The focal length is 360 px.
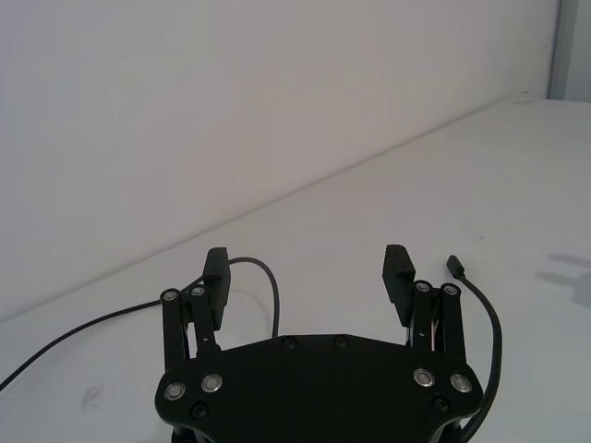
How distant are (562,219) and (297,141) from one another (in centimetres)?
34.9

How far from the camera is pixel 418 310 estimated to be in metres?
0.139

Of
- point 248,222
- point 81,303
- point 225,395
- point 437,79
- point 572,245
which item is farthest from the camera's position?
point 437,79

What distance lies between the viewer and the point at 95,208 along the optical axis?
1.461 feet

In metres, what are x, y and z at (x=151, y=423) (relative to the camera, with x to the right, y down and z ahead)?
(-0.112, 0.157, 0.282)

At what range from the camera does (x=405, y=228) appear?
0.411m

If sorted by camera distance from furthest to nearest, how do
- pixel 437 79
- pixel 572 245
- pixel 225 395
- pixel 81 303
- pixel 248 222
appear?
1. pixel 437 79
2. pixel 248 222
3. pixel 81 303
4. pixel 572 245
5. pixel 225 395

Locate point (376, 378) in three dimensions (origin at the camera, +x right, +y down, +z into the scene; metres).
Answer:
(0.023, 0.044, 0.101)

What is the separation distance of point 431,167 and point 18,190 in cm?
52.1

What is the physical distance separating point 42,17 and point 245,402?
438 millimetres

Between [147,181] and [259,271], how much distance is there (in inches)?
7.45

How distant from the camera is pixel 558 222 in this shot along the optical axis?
0.362 m

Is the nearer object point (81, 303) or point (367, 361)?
point (367, 361)

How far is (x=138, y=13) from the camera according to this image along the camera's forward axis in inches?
15.72

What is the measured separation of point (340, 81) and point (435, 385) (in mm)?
523

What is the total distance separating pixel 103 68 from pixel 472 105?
0.653 m

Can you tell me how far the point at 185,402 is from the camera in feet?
0.319

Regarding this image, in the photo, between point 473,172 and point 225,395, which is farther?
point 473,172

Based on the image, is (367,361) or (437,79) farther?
(437,79)

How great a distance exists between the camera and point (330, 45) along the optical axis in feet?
1.722

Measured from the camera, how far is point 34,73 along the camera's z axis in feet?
1.218

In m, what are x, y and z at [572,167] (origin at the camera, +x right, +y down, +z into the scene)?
(0.352, -0.070, 0.456)

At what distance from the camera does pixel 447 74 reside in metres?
0.652
